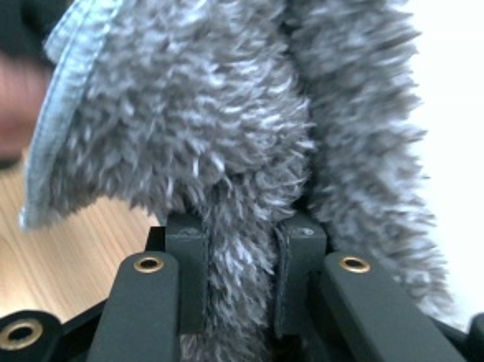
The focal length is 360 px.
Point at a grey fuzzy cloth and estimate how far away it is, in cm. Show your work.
Position in the image: (228, 91)
Edge pixels: (27, 185), (417, 185)
Apparent size = 417 - 27 = 390 px
Physical size ≈ 9.1 cm
Depth = focal length · physical size / apparent size = 360 · 9.1 / 390 = 8.4 cm
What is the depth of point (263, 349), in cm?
8.7
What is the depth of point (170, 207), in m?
0.087
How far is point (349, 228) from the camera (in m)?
0.087
